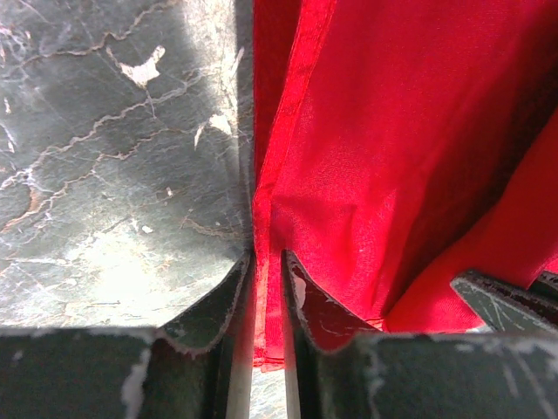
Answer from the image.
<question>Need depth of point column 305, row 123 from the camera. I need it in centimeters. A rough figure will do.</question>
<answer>11 cm</answer>
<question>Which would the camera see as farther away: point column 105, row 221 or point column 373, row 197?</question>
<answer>point column 373, row 197</answer>
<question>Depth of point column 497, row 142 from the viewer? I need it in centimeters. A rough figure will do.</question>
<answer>15 cm</answer>
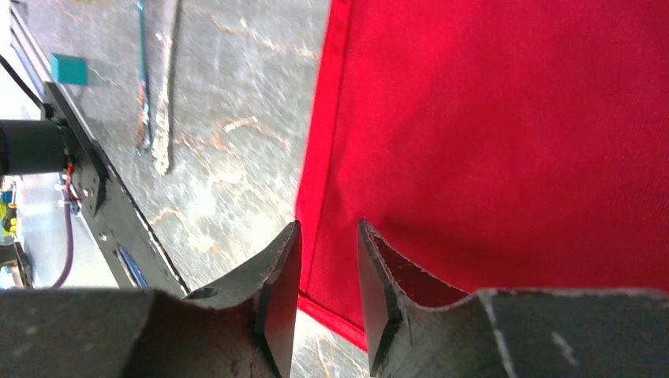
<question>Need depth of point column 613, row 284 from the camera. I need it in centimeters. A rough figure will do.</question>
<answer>10 cm</answer>
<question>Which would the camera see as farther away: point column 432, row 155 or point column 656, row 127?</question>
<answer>point column 432, row 155</answer>
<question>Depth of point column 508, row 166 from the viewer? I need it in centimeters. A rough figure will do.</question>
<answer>12 cm</answer>
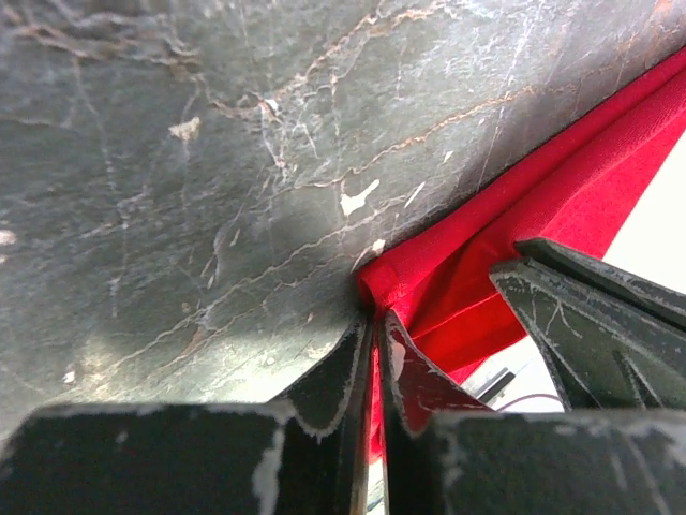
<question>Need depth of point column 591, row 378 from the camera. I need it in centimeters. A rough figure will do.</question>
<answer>12 cm</answer>
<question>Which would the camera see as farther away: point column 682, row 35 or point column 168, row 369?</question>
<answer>point column 682, row 35</answer>
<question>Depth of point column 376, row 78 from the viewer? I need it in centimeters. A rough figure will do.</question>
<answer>8 cm</answer>
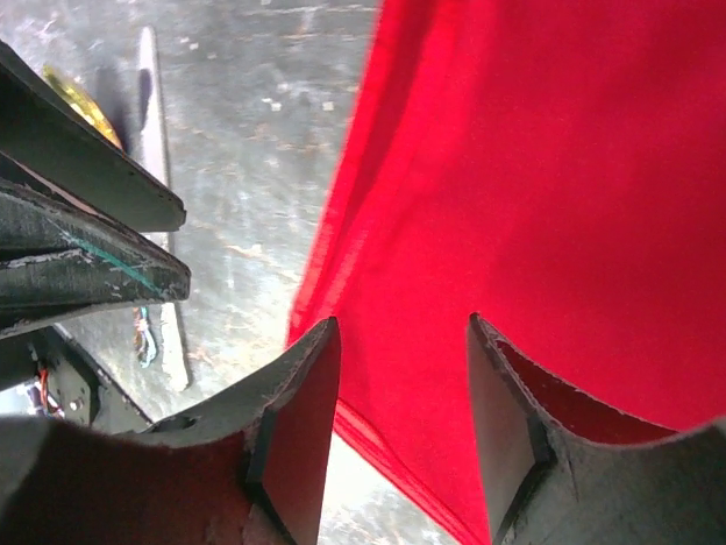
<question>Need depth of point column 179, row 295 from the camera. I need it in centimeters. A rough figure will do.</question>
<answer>17 cm</answer>
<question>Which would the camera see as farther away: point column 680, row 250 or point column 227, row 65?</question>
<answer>point column 227, row 65</answer>
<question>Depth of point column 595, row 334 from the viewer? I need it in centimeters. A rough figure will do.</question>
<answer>17 cm</answer>
